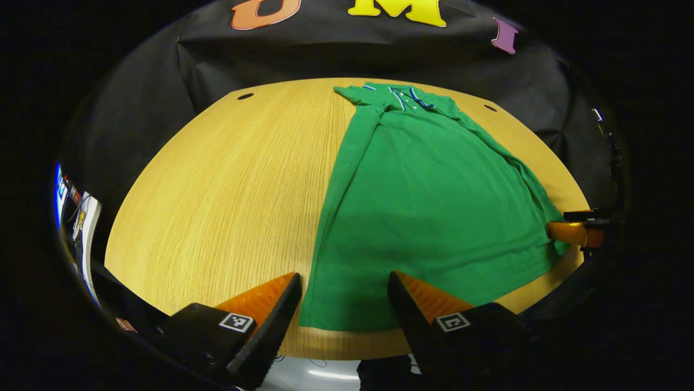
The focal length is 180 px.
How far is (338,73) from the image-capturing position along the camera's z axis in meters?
0.447

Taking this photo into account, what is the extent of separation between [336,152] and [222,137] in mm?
218

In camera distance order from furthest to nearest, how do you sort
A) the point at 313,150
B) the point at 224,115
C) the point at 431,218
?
1. the point at 224,115
2. the point at 313,150
3. the point at 431,218

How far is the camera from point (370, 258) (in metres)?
0.126

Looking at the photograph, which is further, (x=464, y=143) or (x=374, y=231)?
(x=464, y=143)

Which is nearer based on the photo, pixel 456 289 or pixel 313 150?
pixel 456 289

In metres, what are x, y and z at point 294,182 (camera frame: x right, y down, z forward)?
(-0.053, -0.017, 0.171)

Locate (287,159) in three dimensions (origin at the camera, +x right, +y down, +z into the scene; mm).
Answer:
(-68, -50, 191)

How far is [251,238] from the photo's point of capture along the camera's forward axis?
0.440ft

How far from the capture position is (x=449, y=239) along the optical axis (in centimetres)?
13.2

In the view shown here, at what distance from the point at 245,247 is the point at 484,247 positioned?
225 mm

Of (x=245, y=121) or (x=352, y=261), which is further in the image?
(x=245, y=121)

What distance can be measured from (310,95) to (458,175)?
341mm

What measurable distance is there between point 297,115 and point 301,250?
0.804 feet

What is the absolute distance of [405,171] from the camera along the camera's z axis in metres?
0.179

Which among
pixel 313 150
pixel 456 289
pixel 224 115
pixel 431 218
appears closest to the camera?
pixel 456 289

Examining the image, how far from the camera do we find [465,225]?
141mm

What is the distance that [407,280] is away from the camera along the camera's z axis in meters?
0.097

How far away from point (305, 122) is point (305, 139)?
0.180 feet

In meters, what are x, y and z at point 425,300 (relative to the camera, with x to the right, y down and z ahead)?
(0.044, 0.064, 0.073)

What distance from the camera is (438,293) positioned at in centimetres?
7.8

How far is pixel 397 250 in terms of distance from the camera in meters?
0.130

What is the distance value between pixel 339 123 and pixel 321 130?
34mm
